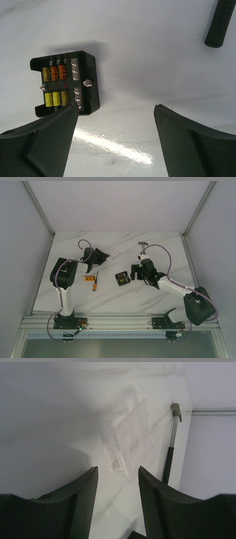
How far in the gripper's pointing direction does the hammer at x=171, y=451 lie beyond the fingertips? [cm] Digits only.
16.9

Lateral offset direction of the hammer at x=171, y=451 relative to the TCP: left or right?
right

